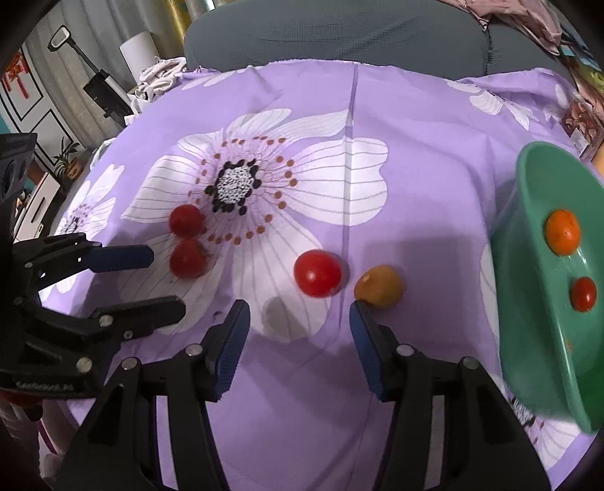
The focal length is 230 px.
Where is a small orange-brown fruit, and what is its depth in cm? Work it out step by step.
Position in the image: (379, 286)
Opposite edges: (372, 306), (389, 265)
Size in the image = sqrt((389 - 372)**2 + (306 - 265)**2) = 44 px
True size ~ 2.4 cm
Distance from the camera = focal length * true size / size in the image = 230 * 2.4 / 44 = 12.5 cm
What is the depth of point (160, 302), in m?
0.100
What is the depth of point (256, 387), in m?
0.113
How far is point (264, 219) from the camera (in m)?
0.167
